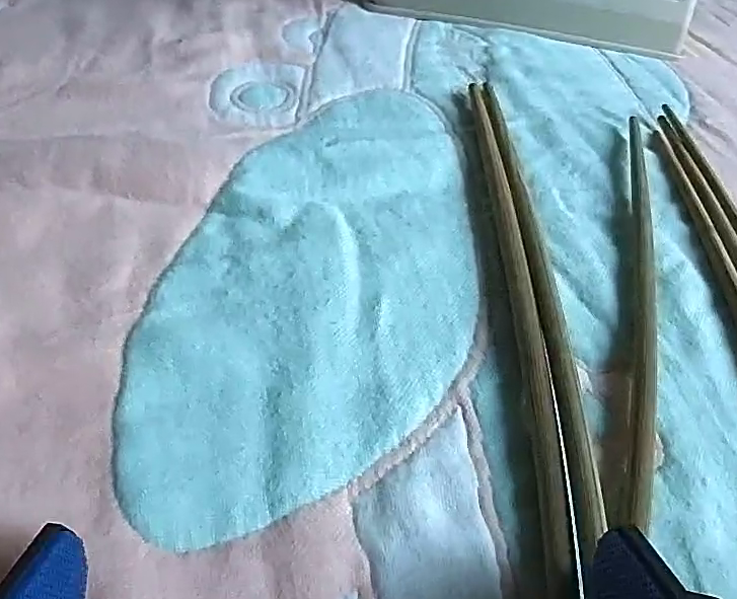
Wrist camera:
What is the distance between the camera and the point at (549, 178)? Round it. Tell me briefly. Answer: The point at (549, 178) sits about 9 in away.
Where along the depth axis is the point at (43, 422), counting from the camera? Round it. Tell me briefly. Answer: Its depth is about 5 in.
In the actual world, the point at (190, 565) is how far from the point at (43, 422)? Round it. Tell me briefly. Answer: Around 2 in, point to point.
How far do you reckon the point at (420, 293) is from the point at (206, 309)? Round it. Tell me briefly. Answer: Close to 2 in.
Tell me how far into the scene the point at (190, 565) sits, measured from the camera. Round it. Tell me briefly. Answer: Estimated at 5 in.
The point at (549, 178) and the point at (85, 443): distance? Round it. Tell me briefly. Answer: Roughly 7 in in a straight line.
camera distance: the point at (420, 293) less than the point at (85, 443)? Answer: No.
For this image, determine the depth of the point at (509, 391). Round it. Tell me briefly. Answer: Close to 6 in.
